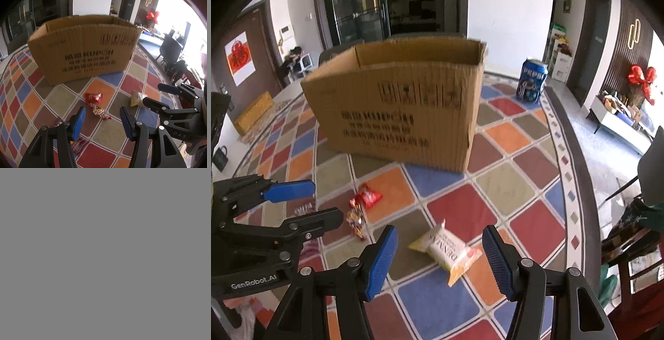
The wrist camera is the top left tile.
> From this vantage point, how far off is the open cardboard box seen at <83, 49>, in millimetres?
It's roughly 133 mm from the lens.
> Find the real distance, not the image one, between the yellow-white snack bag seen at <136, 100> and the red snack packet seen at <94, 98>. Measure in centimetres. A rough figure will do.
Around 10 cm, point to point.
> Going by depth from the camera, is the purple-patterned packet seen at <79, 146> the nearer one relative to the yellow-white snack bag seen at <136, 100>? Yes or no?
yes
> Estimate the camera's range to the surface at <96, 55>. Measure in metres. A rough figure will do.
About 0.16 m.
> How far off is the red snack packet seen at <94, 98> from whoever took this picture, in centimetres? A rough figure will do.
I'd estimate 18 cm.
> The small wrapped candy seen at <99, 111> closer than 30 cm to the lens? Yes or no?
yes
